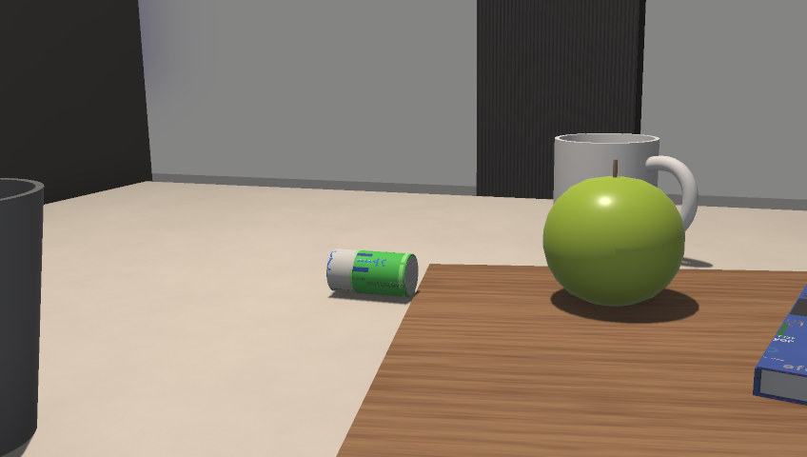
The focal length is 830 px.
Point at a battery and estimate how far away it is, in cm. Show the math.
Location: (372, 272)
Endpoints: (326, 269), (416, 275)
Size in pixels = √((416 - 326)² + (275 - 269)²) = 90 px
True size ≈ 5.4 cm
Depth = focal length × true size / size in pixels = 830 × 5.4 / 90 = 49.8 cm
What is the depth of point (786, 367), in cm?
34.3
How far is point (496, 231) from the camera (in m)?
0.68
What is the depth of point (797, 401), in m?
0.34
